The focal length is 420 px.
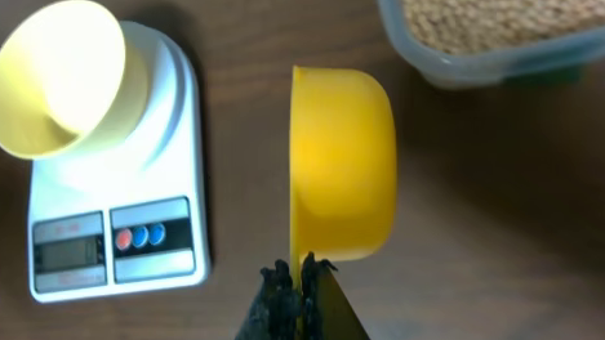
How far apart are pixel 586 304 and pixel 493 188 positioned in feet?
0.26

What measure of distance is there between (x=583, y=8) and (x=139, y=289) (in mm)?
331

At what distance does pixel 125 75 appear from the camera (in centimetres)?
26.4

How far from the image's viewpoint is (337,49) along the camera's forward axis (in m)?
0.32

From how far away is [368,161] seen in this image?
0.10m

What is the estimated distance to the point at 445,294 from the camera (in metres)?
0.26

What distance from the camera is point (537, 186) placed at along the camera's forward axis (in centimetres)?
26.4

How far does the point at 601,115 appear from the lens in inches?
10.41

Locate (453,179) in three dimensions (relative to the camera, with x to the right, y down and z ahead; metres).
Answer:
(0.098, 0.006, 0.277)

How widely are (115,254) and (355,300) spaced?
0.18 meters

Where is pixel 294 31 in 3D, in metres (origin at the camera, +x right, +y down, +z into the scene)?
(-0.006, -0.113, 0.335)

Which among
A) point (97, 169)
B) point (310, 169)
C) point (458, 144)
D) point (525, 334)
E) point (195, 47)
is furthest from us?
point (195, 47)

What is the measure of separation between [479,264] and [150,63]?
0.27 m

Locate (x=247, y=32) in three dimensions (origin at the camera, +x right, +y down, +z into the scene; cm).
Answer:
(-4.7, -11.6, 34.6)

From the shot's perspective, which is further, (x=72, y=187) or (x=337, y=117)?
(x=72, y=187)

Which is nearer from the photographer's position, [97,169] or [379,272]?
[379,272]

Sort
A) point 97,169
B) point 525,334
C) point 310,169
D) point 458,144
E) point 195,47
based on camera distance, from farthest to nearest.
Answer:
point 195,47 → point 97,169 → point 458,144 → point 525,334 → point 310,169

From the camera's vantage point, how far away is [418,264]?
0.27 m

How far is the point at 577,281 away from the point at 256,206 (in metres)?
0.20

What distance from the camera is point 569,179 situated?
0.26 meters

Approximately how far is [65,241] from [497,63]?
0.32 metres

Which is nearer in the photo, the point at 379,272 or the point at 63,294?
the point at 379,272

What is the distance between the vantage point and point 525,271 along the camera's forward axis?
0.834 ft
